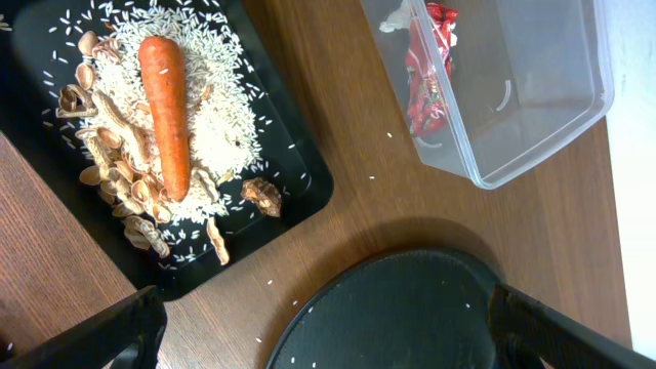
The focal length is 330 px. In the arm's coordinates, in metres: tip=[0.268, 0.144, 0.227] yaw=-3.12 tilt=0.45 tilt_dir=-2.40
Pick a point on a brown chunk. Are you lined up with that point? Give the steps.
Brown chunk: pixel (262, 195)
Spot straight below the gripper: (242, 181)
Offset right in the picture ≈ 0.017 m
Offset up in the picture ≈ -0.011 m
Picture right, in the arm's axes = (cos(yaw), sin(yaw)) = (cos(-3.12), sin(-3.12)) = (-1.000, -0.022)
Picture up, in the arm's axes = (-sin(yaw), cos(yaw)) = (0.022, -1.000)
Move = offset right × picture right + offset up × picture up = 0.017 × (-1.000, -0.022) + (-0.011) × (0.022, -1.000) = (-0.017, 0.011) m
Goal = tip + move = (0.268, 0.144) + (-0.017, 0.011) = (0.251, 0.155) m
Length of the move = √((-0.017)² + 0.011²) = 0.02025 m
Lined up (within 0.02 m)? 0.02025 ≥ 0.02, so no
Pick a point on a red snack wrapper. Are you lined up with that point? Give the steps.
Red snack wrapper: pixel (422, 62)
Spot straight below the gripper: (242, 181)
Offset right in the picture ≈ 0.137 m
Offset up in the picture ≈ 0.104 m
Picture right, in the arm's axes = (cos(yaw), sin(yaw)) = (cos(-3.12), sin(-3.12)) = (-1.000, -0.022)
Picture up, in the arm's axes = (-sin(yaw), cos(yaw)) = (0.022, -1.000)
Move = offset right × picture right + offset up × picture up = 0.137 × (-1.000, -0.022) + 0.104 × (0.022, -1.000) = (-0.135, -0.107) m
Goal = tip + move = (0.268, 0.144) + (-0.135, -0.107) = (0.133, 0.037) m
Length of the move = √((-0.135)² + (-0.107)²) = 0.172 m
Lined up (within 0.02 m)? 0.172 ≥ 0.02, so no
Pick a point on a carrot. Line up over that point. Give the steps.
Carrot: pixel (170, 108)
Spot straight below the gripper: (242, 181)
Offset right in the picture ≈ -0.056 m
Offset up in the picture ≈ 0.064 m
Picture right, in the arm's axes = (cos(yaw), sin(yaw)) = (cos(-3.12), sin(-3.12)) = (-1.000, -0.022)
Picture up, in the arm's axes = (-sin(yaw), cos(yaw)) = (0.022, -1.000)
Move = offset right × picture right + offset up × picture up = -0.056 × (-1.000, -0.022) + 0.064 × (0.022, -1.000) = (0.057, -0.063) m
Goal = tip + move = (0.268, 0.144) + (0.057, -0.063) = (0.325, 0.081) m
Length of the move = √(0.057² + (-0.063)²) = 0.085 m
Lined up to begin with (within 0.02 m)? 0.085 ≥ 0.02, so no
